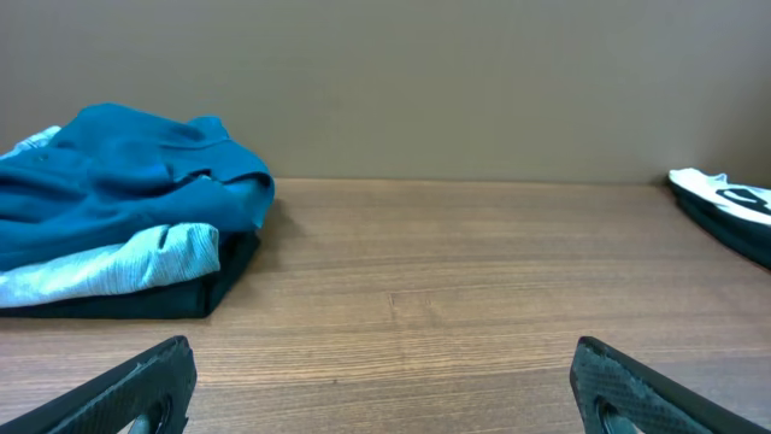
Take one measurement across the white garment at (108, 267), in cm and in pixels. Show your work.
Real size ≈ 3.8 cm
Edges: (104, 247), (114, 294)
Apparent size = sqrt((114 - 104)^2 + (294 - 247)^2) = 48 px
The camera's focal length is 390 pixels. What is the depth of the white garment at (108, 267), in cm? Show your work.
Distance from the camera = focal length * real size / apparent size = 390 * 3.8 / 48 = 30.9 cm
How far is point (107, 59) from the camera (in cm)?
49.3
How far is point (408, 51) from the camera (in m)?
0.540
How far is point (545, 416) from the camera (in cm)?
28.4
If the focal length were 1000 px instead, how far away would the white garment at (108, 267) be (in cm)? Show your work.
Distance from the camera = focal length * real size / apparent size = 1000 * 3.8 / 48 = 79.2 cm
